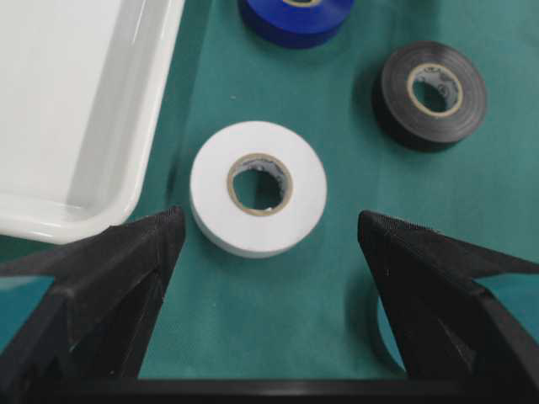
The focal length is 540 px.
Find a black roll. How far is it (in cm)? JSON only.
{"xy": [419, 128], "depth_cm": 31.8}
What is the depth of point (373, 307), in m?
0.292
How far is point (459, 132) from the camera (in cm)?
32.2
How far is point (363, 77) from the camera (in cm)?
34.4
